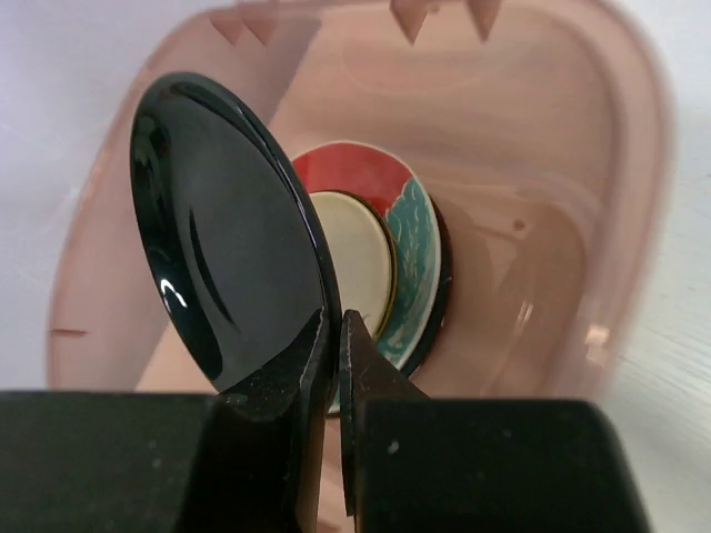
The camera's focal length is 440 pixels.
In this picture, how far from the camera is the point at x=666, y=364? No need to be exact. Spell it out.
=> Two hundred forty millimetres.
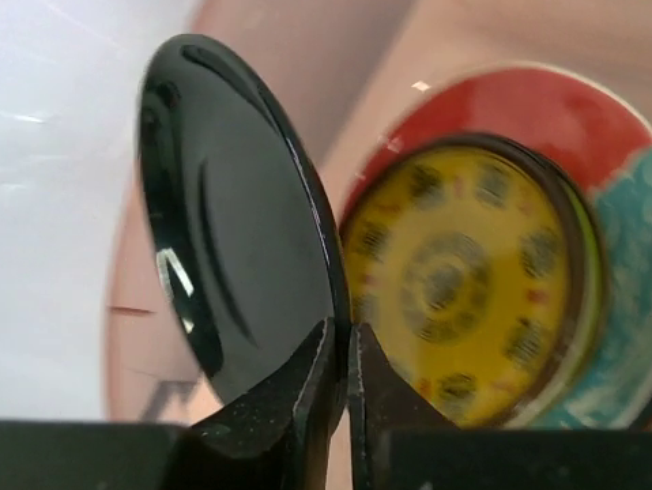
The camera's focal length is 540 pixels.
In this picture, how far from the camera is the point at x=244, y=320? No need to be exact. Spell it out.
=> Two hundred sixteen millimetres.
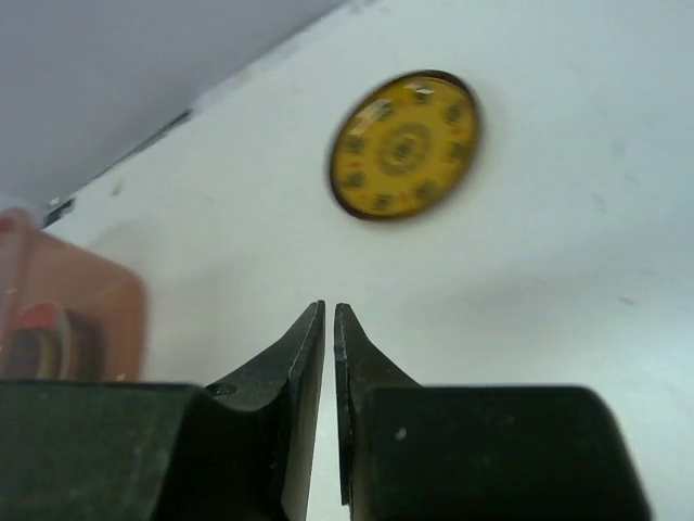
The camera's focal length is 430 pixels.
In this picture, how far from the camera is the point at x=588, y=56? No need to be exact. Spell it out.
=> Three hundred twenty-eight millimetres.
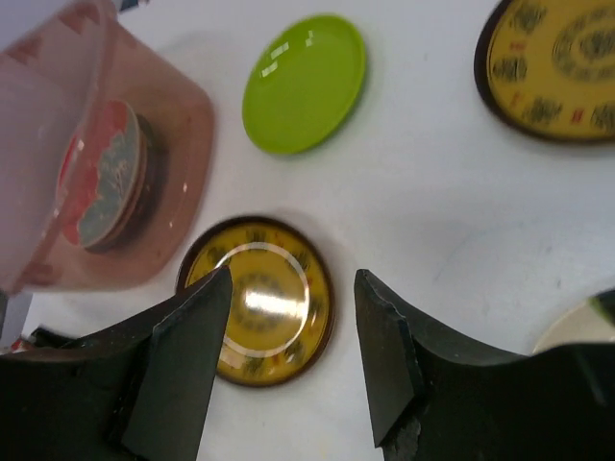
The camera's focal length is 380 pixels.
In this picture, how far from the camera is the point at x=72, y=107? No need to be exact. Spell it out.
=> Six hundred fifty-eight millimetres.
